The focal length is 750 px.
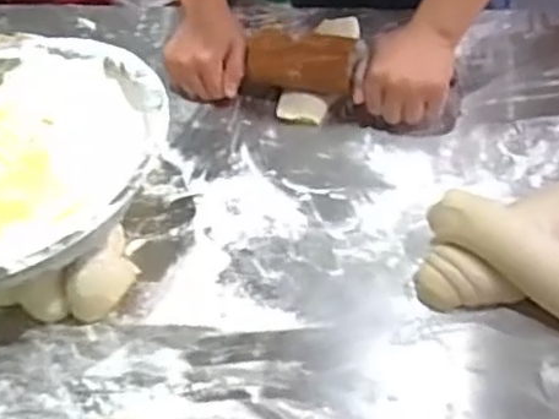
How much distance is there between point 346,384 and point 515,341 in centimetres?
13.7

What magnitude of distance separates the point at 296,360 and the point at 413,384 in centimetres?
9.7

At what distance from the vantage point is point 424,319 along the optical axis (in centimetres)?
62.8

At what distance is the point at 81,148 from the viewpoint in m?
0.695

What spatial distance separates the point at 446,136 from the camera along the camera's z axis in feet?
2.492

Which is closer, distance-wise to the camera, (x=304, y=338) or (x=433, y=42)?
(x=304, y=338)

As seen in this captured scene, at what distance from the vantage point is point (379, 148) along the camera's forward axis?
765 mm

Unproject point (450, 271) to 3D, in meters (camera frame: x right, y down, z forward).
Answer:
(0.142, 0.051, 0.619)

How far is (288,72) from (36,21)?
0.428 m

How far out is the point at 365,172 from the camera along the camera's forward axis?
74.5cm

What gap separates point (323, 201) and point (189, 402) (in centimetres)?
22.2

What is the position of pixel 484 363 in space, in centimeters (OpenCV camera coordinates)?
(15.9, 11.8, 58.3)

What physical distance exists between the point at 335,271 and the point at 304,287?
0.030 meters

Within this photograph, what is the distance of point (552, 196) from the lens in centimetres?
63.2

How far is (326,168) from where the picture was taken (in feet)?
2.488

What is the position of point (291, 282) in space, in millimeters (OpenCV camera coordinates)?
(12, 63, 676)

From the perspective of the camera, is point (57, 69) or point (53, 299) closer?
point (53, 299)

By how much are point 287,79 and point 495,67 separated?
0.776 ft

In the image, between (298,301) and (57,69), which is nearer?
(298,301)

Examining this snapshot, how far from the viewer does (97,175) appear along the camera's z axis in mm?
687

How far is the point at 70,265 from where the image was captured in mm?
665
